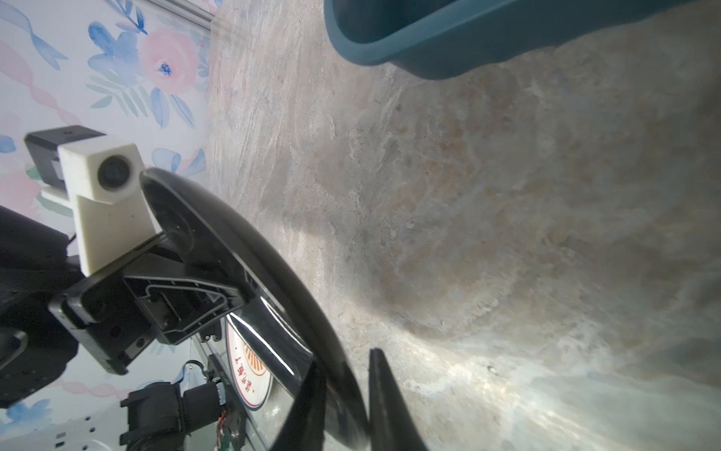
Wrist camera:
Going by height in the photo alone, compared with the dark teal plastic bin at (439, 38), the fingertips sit lower.
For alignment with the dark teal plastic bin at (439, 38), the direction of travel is right.
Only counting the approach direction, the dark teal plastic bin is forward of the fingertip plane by 50 millimeters.
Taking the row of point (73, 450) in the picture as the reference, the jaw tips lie above it.
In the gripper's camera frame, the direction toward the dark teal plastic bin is up.
